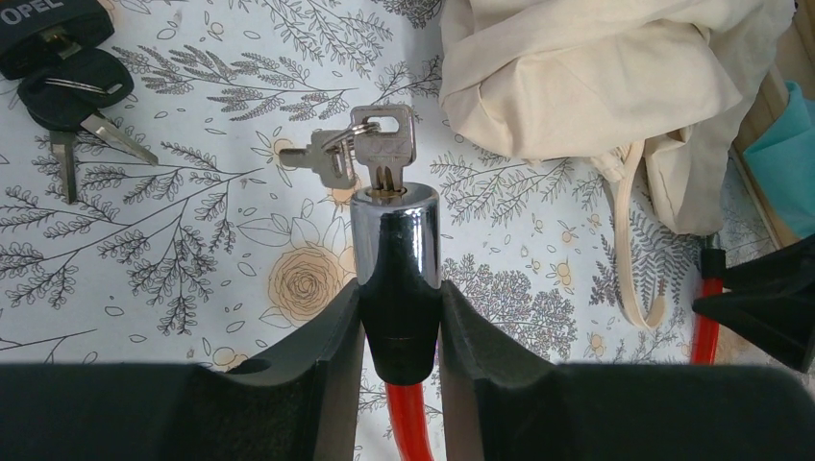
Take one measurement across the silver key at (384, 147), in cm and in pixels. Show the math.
Real span: about 2.3 cm
Edge pixels: (381, 106), (388, 191)
Span in pixels = sqrt((388 - 381)^2 + (191 - 106)^2) = 85 px
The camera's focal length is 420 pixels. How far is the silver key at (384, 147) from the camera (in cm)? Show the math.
Depth = focal length * real span / span in pixels = 420 * 2.3 / 85 = 11.4 cm
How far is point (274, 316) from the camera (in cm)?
20.6
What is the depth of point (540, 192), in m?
0.29
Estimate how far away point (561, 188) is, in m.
0.30
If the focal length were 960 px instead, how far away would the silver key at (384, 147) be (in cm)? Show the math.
Depth = focal length * real span / span in pixels = 960 * 2.3 / 85 = 26.0 cm
